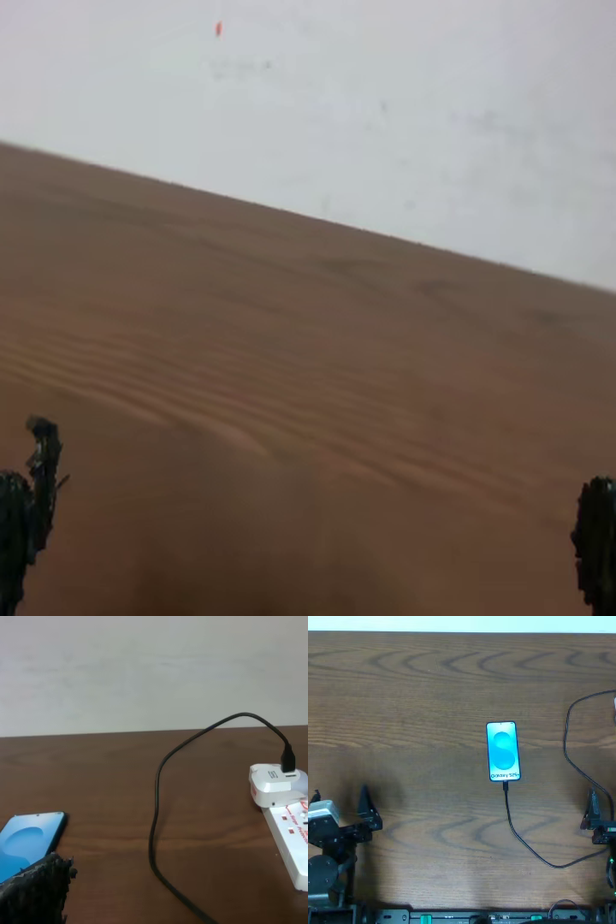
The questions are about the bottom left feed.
From the viewpoint of this photo, the adapter at (276, 783) is 12.7 inches away.
From where the picture was taken, the phone at (13, 851) is about 13.4 inches away.
Measured from the camera, the closer of the spot at pixel (206, 766) and the spot at pixel (150, 661) is the spot at pixel (206, 766).
From the camera's viewpoint, the farther of the spot at pixel (61, 791) and the spot at pixel (277, 805) is the spot at pixel (61, 791).
